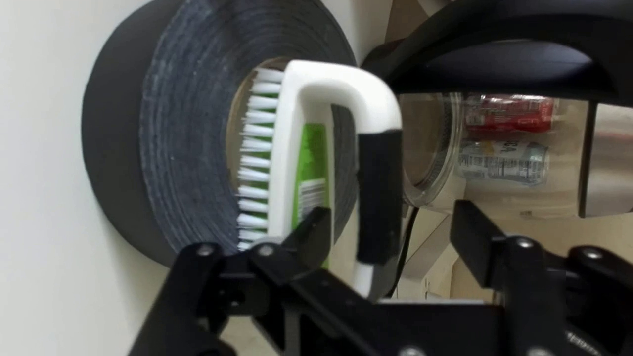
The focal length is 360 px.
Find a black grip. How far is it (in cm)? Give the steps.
Pixel: (379, 145)
Edges: (379, 264), (380, 133)
Size in pixels = √((380 − 379)² + (264 − 133)²) = 131 px
Physical size ≈ 5.0 cm
Depth = focal length × physical size / size in pixels = 360 × 5.0 / 131 = 13.7 cm
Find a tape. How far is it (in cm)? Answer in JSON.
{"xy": [183, 50], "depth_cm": 13.1}
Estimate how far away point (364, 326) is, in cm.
7.6
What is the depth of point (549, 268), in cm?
10.4
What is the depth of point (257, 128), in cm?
15.4
